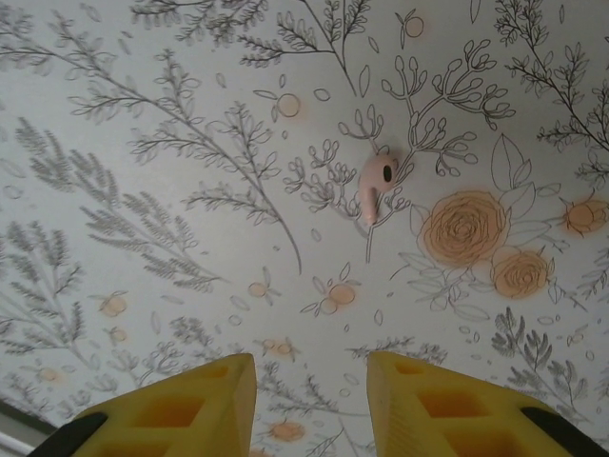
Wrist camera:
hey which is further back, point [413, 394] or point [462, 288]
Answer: point [462, 288]
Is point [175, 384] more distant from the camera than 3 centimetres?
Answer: yes
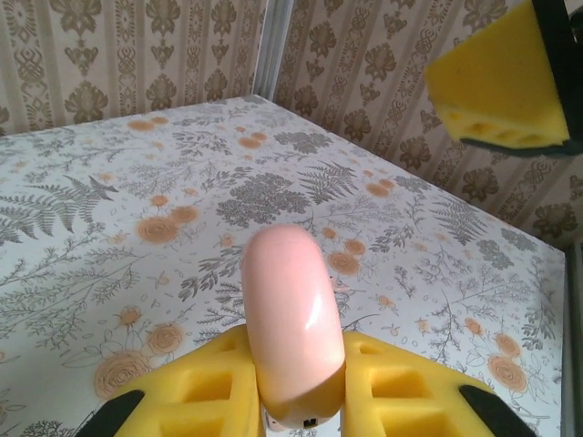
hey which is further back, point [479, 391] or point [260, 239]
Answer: point [260, 239]
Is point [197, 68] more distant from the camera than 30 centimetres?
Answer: yes
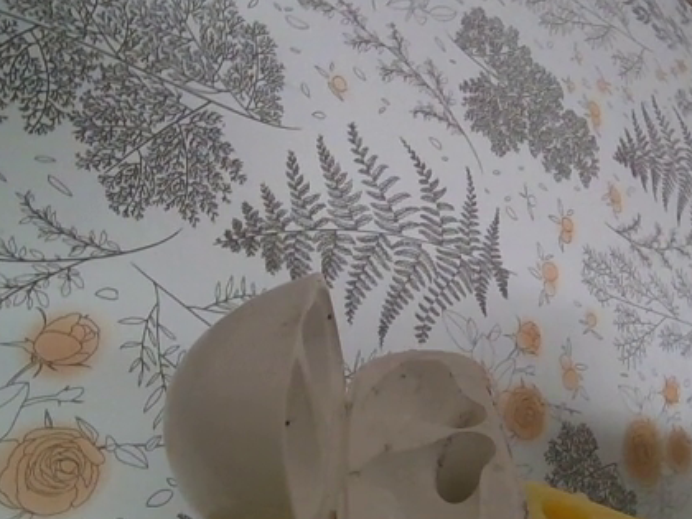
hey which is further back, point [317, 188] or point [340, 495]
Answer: point [317, 188]
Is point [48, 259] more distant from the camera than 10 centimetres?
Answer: yes
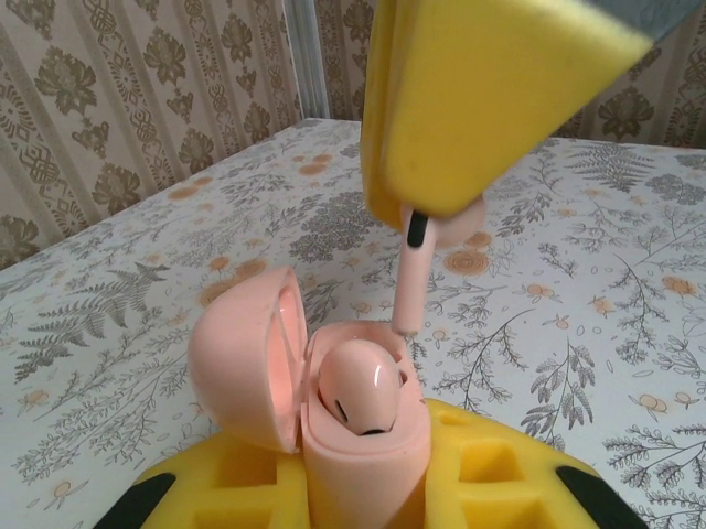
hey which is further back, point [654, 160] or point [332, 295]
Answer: point [654, 160]
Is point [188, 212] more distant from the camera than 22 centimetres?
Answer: yes
